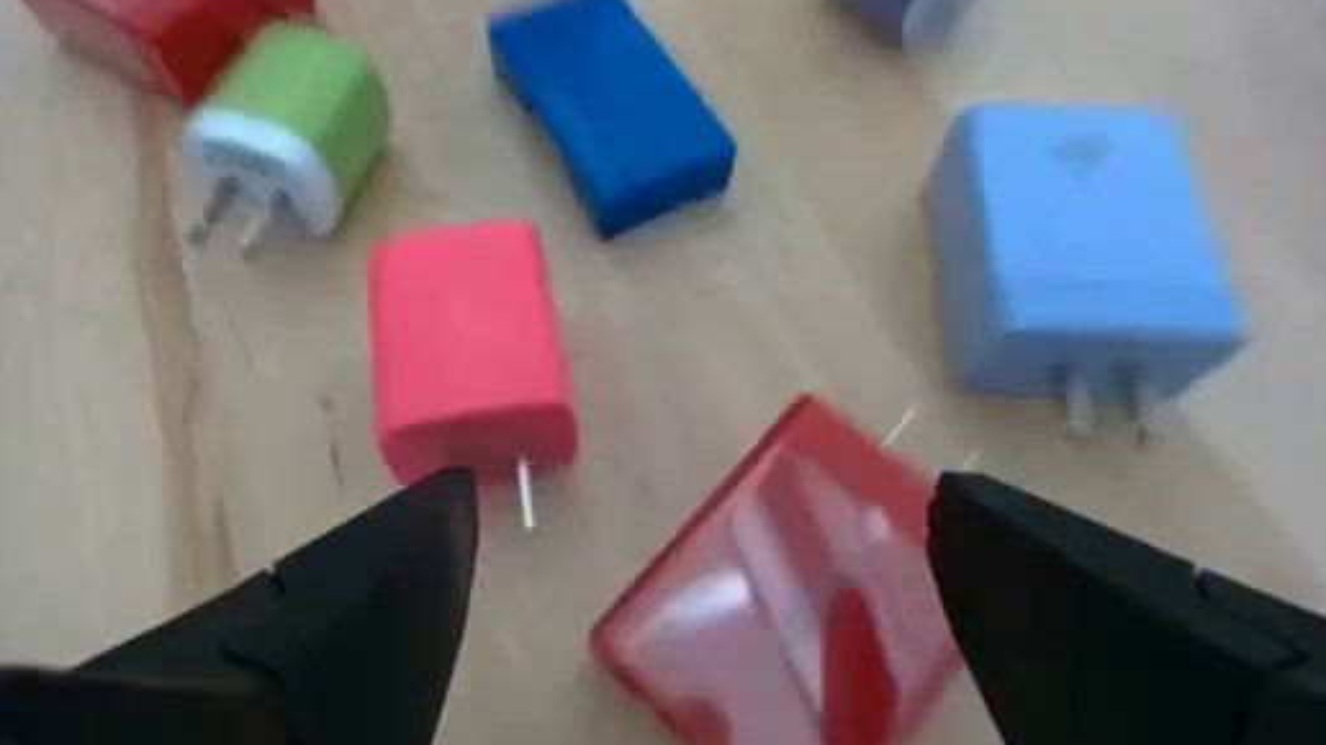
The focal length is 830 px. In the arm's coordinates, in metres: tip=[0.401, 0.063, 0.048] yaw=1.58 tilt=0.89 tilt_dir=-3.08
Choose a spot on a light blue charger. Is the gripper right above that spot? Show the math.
Light blue charger: pixel (1070, 247)
Where the gripper would land: (694, 545)
Error right in the picture ~ 0.071 m
Error up in the picture ~ 0.055 m
Picture right, in the arm's axes = (cos(yaw), sin(yaw)) = (cos(1.58), sin(1.58)) = (-0.009, 1.000)
Picture up, in the arm's axes = (-sin(yaw), cos(yaw)) = (-1.000, -0.009)
Move = error right * picture right + error up * picture up = 0.071 * (-0.009, 1.000) + 0.055 * (-1.000, -0.009) = (-0.056, 0.071) m
Target = tip + move = (0.401, 0.063) + (-0.056, 0.071) = (0.345, 0.134) m
Distance to move = sqrt((-0.056)**2 + 0.071**2) = 0.090 m
Lined up (within 0.02 m)? 0.090 >= 0.02, so no
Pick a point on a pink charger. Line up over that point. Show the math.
Pink charger: pixel (466, 353)
Where the gripper would land: (694, 545)
Error right in the picture ~ -0.037 m
Error up in the picture ~ 0.029 m
Picture right, in the arm's axes = (cos(yaw), sin(yaw)) = (cos(1.58), sin(1.58)) = (-0.009, 1.000)
Picture up, in the arm's axes = (-sin(yaw), cos(yaw)) = (-1.000, -0.009)
Move = error right * picture right + error up * picture up = -0.037 * (-0.009, 1.000) + 0.029 * (-1.000, -0.009) = (-0.029, -0.037) m
Target = tip + move = (0.401, 0.063) + (-0.029, -0.037) = (0.372, 0.026) m
Distance to move = sqrt((-0.029)**2 + (-0.037)**2) = 0.047 m
Lined up already (within 0.02 m)? 0.047 >= 0.02, so no
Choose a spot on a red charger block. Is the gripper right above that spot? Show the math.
Red charger block: pixel (782, 604)
Where the gripper would land: (694, 545)
Error right in the picture ~ 0.012 m
Error up in the picture ~ -0.009 m
Picture right, in the arm's axes = (cos(yaw), sin(yaw)) = (cos(1.58), sin(1.58)) = (-0.009, 1.000)
Picture up, in the arm's axes = (-sin(yaw), cos(yaw)) = (-1.000, -0.009)
Move = error right * picture right + error up * picture up = 0.012 * (-0.009, 1.000) + (-0.009) * (-1.000, -0.009) = (0.009, 0.012) m
Target = tip + move = (0.401, 0.063) + (0.009, 0.012) = (0.410, 0.075) m
Distance to move = sqrt(0.009**2 + 0.012**2) = 0.015 m
Lined up (within 0.02 m)? 0.015 < 0.02, so yes
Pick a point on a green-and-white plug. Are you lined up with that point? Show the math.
Green-and-white plug: pixel (289, 140)
Where the gripper would land: (694, 545)
Error right in the picture ~ -0.077 m
Error up in the picture ~ 0.080 m
Picture right, in the arm's axes = (cos(yaw), sin(yaw)) = (cos(1.58), sin(1.58)) = (-0.009, 1.000)
Picture up, in the arm's axes = (-sin(yaw), cos(yaw)) = (-1.000, -0.009)
Move = error right * picture right + error up * picture up = -0.077 * (-0.009, 1.000) + 0.080 * (-1.000, -0.009) = (-0.079, -0.078) m
Target = tip + move = (0.401, 0.063) + (-0.079, -0.078) = (0.322, -0.015) m
Distance to move = sqrt((-0.079)**2 + (-0.078)**2) = 0.111 m
Lined up (within 0.02 m)? 0.111 >= 0.02, so no
